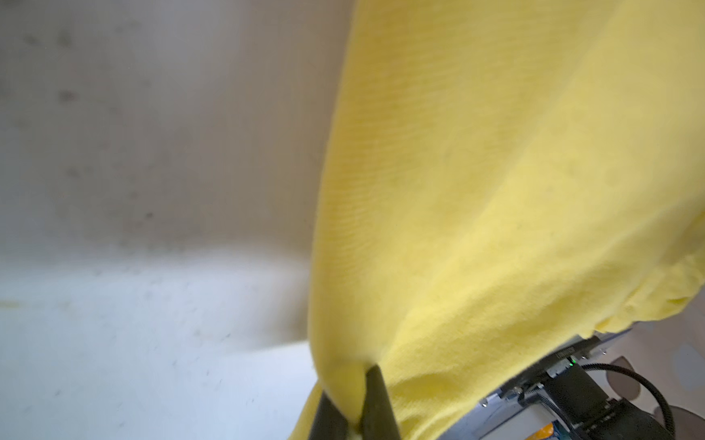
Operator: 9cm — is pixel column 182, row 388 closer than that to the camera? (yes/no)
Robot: No.
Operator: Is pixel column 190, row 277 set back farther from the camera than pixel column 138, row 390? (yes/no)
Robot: No.
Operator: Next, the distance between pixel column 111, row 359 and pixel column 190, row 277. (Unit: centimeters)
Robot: 4
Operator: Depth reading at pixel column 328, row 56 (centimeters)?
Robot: 6
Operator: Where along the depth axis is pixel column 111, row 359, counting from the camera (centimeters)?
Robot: 9
